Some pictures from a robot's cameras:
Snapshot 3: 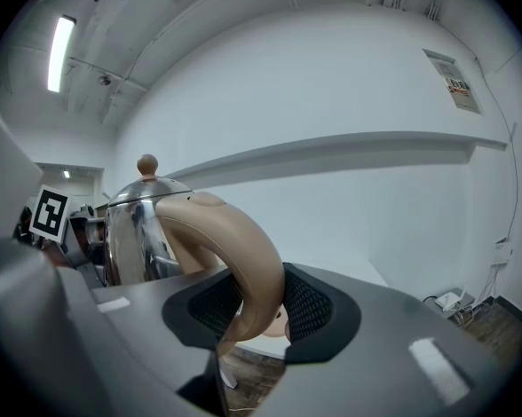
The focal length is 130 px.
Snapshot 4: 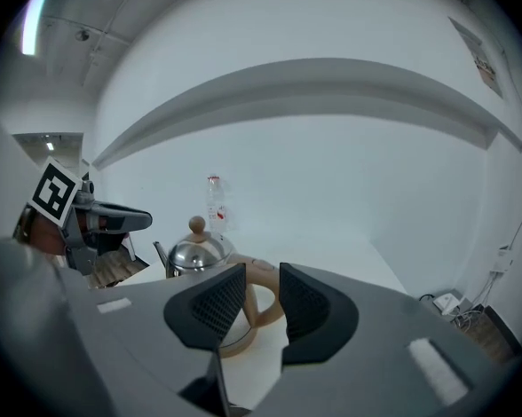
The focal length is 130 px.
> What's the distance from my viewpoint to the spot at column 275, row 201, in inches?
Looks like 24.2 inches.
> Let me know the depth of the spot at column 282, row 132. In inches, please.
About 20.7 inches from the camera.
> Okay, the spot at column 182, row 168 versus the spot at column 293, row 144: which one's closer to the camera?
The spot at column 293, row 144 is nearer the lens.
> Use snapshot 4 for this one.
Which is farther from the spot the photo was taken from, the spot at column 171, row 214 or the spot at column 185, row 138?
The spot at column 171, row 214 is farther.
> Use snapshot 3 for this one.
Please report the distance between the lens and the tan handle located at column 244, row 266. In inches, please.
The depth is 3.2 inches.
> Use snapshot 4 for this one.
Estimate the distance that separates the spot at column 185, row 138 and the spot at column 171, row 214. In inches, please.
roughly 21.8 inches
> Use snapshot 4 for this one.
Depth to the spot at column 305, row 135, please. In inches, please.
The spot at column 305, row 135 sits about 19.6 inches away.
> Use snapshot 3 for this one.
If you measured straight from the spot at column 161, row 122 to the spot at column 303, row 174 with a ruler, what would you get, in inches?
They're about 55.7 inches apart.
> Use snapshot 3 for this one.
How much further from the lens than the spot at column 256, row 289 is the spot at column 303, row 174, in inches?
25.8 inches, approximately.
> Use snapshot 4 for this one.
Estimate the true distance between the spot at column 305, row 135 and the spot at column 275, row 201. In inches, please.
The distance is about 12.6 inches.
